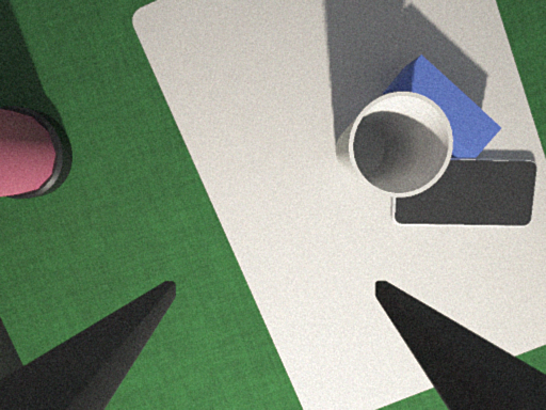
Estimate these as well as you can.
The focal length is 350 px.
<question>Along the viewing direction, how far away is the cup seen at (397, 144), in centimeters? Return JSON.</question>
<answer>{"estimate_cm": 32.2}</answer>
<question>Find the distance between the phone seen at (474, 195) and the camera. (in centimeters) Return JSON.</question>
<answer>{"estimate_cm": 35.4}</answer>
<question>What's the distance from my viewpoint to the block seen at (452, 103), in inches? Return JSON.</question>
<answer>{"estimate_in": 12.3}</answer>
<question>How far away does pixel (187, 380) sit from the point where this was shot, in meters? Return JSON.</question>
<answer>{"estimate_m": 0.387}</answer>
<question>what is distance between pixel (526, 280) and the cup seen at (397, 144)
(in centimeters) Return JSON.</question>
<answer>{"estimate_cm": 21.4}</answer>
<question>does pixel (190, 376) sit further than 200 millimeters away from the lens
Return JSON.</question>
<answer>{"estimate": true}</answer>
